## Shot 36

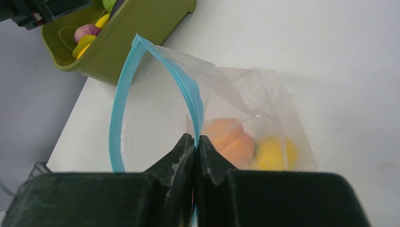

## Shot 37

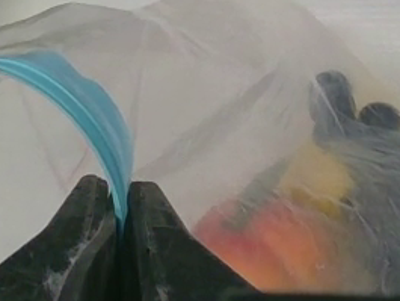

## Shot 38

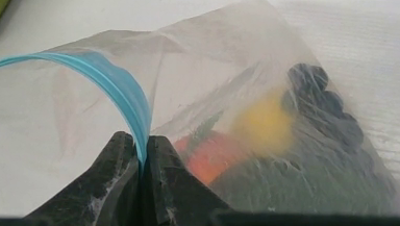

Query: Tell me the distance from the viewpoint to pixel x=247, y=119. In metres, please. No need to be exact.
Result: 0.37 meters
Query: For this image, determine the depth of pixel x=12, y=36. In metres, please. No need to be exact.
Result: 0.52 meters
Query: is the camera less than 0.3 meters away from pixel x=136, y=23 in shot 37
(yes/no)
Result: no
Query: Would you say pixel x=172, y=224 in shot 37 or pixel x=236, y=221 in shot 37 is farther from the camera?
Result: pixel x=236, y=221 in shot 37
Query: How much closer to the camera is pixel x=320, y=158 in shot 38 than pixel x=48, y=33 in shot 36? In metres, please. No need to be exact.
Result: 0.19 meters
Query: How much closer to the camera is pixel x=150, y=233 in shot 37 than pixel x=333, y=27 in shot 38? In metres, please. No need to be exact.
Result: 0.27 meters
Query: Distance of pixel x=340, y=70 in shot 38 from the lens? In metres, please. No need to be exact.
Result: 0.37 meters
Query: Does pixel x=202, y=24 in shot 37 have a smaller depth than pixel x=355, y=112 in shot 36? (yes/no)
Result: no
